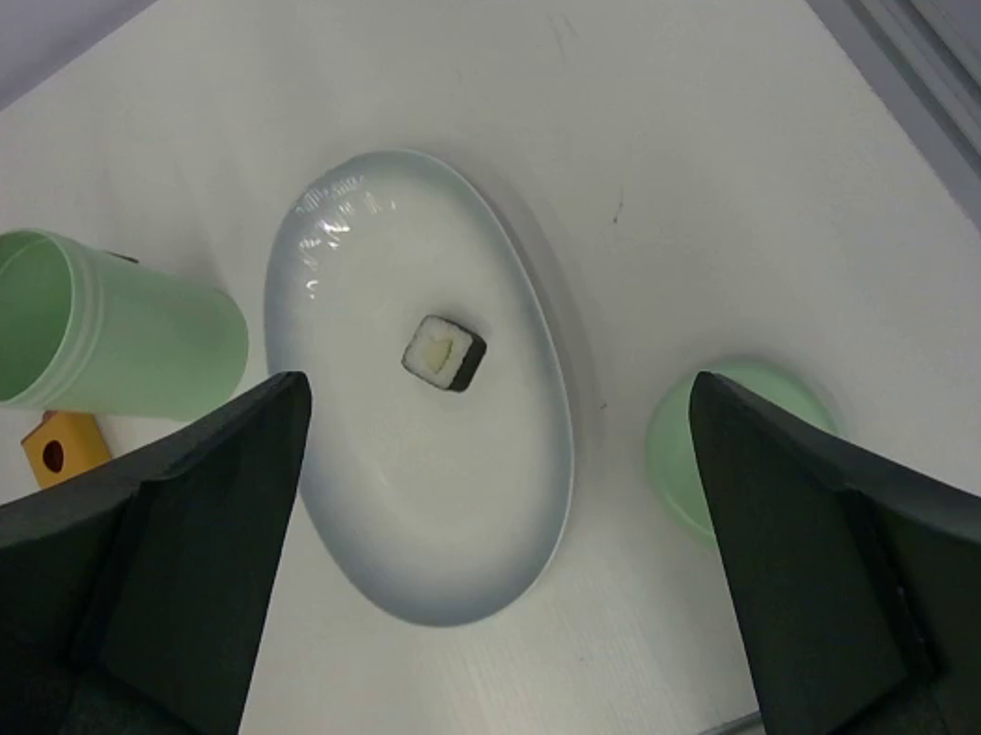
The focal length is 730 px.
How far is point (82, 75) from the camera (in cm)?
66.7
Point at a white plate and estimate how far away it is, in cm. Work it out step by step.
Position in the image: (405, 493)
Edge pixels: (361, 155), (479, 620)
Size in the image = sqrt((479 - 361)^2 + (620 - 155)^2) = 480 px
Real size ≈ 31.1 cm
Distance = focal length * real size / size in the image = 730 * 31.1 / 480 = 47.3 cm
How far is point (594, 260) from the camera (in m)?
0.48
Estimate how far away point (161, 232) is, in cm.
59.7
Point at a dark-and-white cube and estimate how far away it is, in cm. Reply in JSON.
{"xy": [444, 355], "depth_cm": 46.5}
